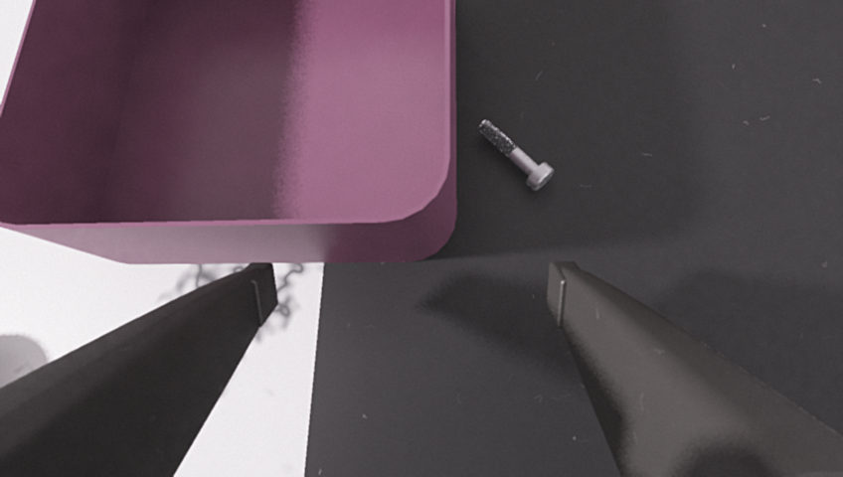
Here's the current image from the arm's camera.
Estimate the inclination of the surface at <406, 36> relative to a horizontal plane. roughly 0 degrees
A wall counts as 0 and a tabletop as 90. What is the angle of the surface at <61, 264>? roughly 90 degrees
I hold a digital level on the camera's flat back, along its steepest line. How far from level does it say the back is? roughly 17 degrees
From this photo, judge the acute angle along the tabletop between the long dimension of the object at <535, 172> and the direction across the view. roughly 49 degrees
